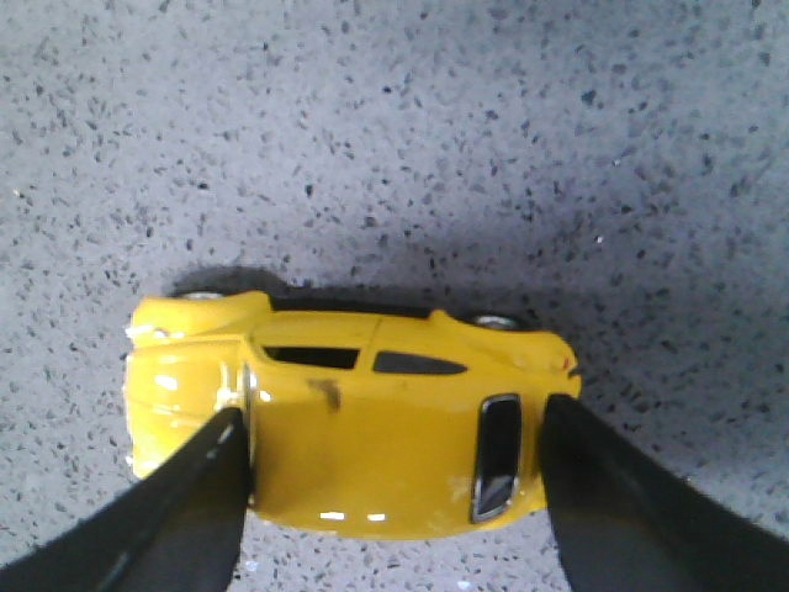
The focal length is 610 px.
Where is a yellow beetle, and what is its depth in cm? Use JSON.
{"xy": [392, 424], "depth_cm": 10.9}
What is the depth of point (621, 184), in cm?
13.9
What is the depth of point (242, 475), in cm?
10.5
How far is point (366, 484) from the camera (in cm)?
10.9
